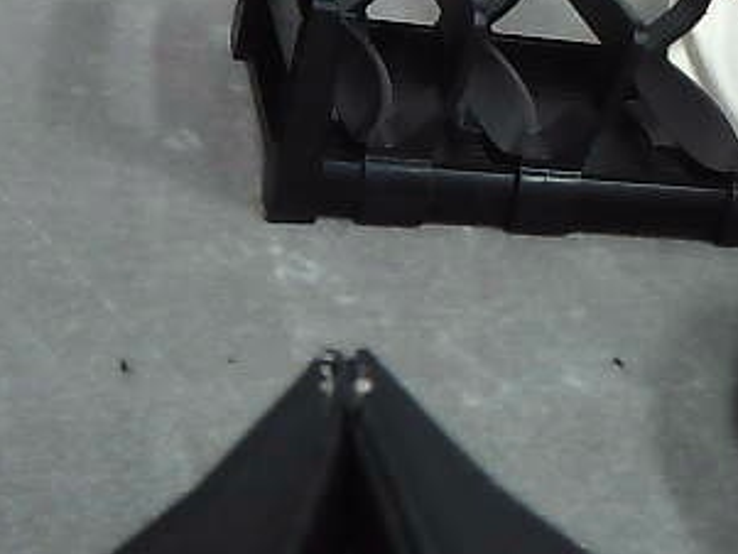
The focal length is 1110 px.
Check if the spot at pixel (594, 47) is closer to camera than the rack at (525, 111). no
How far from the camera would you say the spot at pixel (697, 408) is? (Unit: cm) 33.2cm
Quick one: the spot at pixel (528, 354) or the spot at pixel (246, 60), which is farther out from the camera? the spot at pixel (246, 60)
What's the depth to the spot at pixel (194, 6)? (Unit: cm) 45.7cm
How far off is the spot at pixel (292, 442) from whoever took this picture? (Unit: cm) 10.5cm
